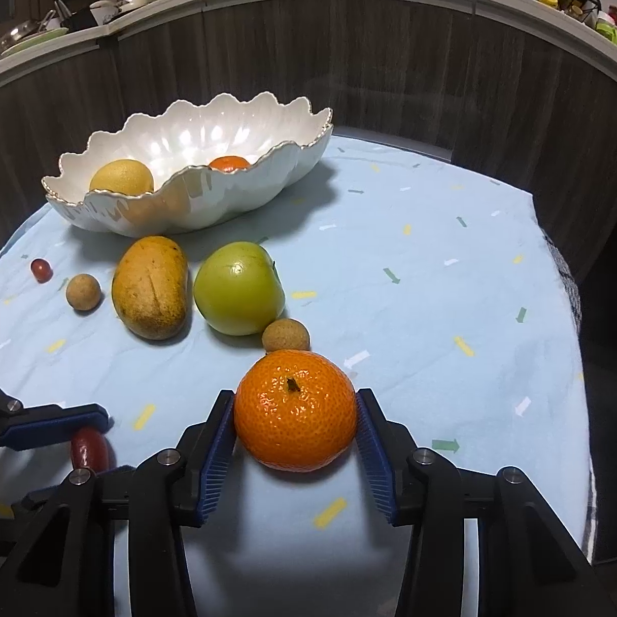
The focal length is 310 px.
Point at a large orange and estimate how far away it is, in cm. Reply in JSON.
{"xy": [294, 401], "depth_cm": 9.8}
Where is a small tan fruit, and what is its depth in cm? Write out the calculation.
Pixel: (285, 333)
Endpoints: (262, 336), (308, 333)
Apparent size = sqrt((308 - 262)^2 + (336 - 333)^2) = 46 px
Actual size ≈ 2.2 cm
Distance from the camera = focal length * actual size / apparent size = 310 * 2.2 / 46 = 14.8 cm
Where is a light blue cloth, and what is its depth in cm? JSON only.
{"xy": [376, 213], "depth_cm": 24.7}
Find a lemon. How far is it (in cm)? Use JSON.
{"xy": [128, 177], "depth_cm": 20.6}
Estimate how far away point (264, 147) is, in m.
0.322
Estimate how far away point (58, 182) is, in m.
0.214
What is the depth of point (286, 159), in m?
0.189
